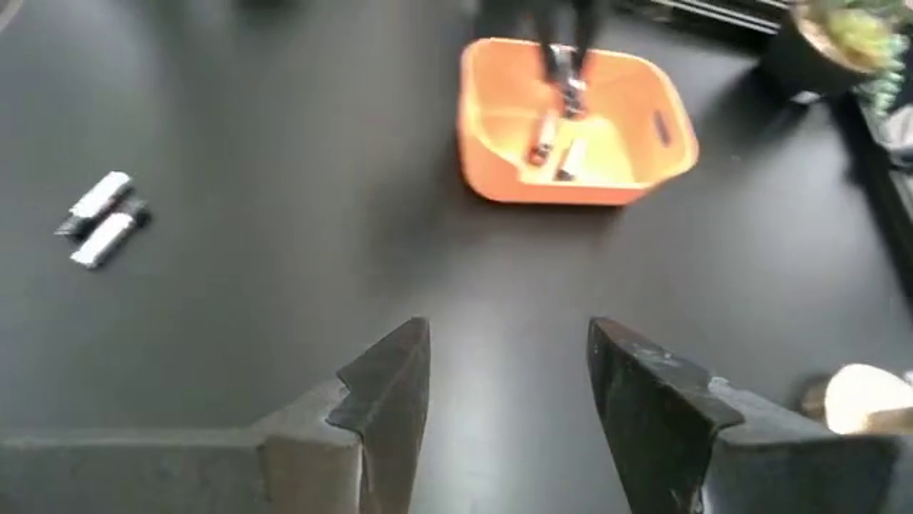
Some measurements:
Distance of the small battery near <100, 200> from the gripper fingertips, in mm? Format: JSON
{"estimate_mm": 268}
